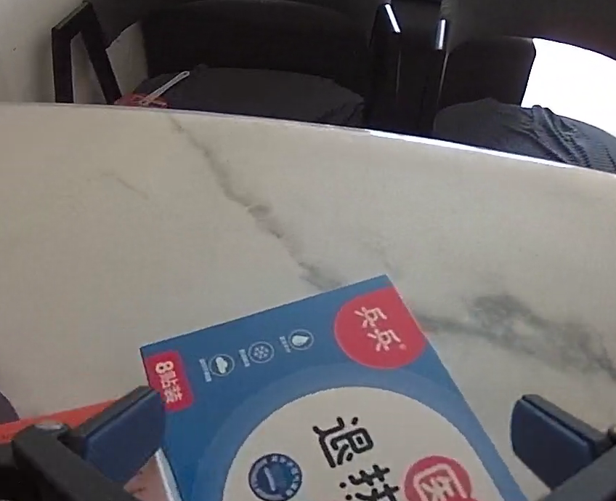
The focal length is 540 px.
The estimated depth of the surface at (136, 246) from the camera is 10.3 in.
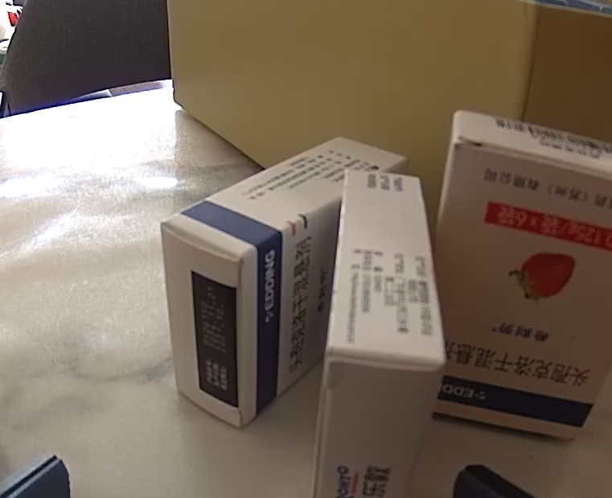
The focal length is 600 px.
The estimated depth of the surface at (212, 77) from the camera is 13.2 in.
